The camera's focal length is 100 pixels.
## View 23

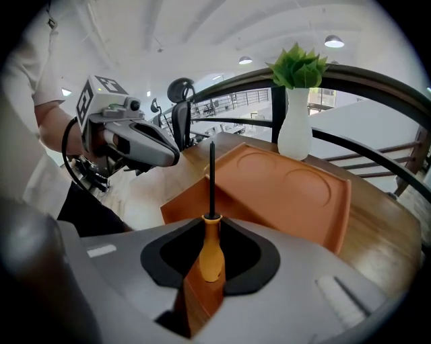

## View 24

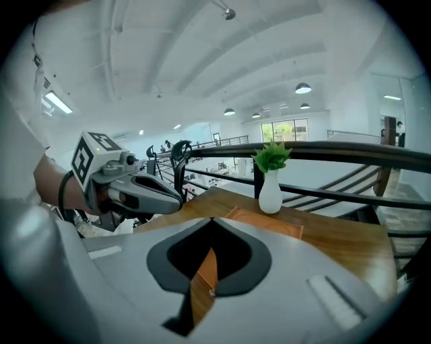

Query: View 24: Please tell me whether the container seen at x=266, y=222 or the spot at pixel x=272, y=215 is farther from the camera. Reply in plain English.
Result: The spot at pixel x=272, y=215 is the farther one.
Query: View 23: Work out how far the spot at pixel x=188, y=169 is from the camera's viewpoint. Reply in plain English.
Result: Roughly 39.7 cm.
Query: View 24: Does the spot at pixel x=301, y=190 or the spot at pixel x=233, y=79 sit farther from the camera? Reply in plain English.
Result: The spot at pixel x=233, y=79 is deeper.
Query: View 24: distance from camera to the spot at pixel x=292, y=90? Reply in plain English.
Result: Looks like 354.8 cm.
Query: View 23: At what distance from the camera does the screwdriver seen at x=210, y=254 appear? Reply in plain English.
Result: Close to 9.3 cm.
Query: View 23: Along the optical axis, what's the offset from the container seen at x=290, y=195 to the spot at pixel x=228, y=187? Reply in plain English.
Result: Roughly 5.5 cm.
